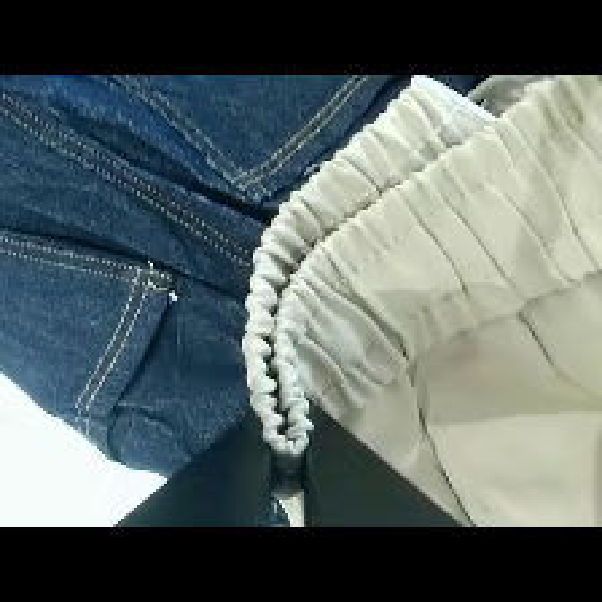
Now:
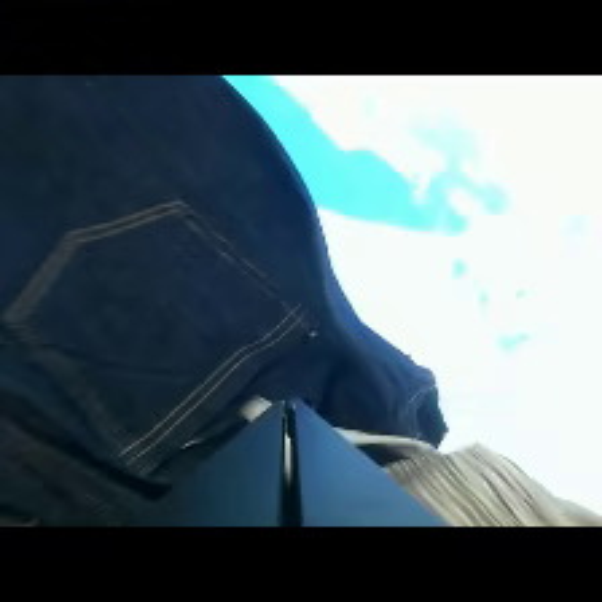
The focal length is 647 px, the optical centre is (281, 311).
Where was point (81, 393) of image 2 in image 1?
[187, 125]
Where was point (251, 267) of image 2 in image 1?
out of view
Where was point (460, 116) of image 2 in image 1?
out of view
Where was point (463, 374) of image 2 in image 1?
out of view
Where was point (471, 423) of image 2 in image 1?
out of view
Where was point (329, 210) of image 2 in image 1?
out of view
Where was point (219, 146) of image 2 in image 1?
out of view
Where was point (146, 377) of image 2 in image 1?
[259, 104]
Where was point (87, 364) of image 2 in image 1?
[192, 96]
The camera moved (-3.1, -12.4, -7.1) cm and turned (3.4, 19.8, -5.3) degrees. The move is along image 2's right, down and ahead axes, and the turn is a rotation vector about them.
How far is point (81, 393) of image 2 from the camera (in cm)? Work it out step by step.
In image 1: (187, 125)
Lens distortion: small
Corrected for the turn = (187, 125) rotated by (-3.4, -19.8, 5.3) degrees = (-41, 128)
Parallax in y = 128 − 393 = -265 px
Pixels from centre = 128 − 311 = -183 px
Depth = (focal length × move down − pixels from centre × move ahead) ÷ parallax = (647 × (-12.4) − (-183) × (-7.1)) ÷ (-265) = (-8022.8 − 1299.3) ÷ (-265) = -9322.1 ÷ (-265) = 35.2 cm
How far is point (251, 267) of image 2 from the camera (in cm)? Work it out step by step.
In image 1: out of view, so can't triangulate
Depth ≈ 39.6 cm
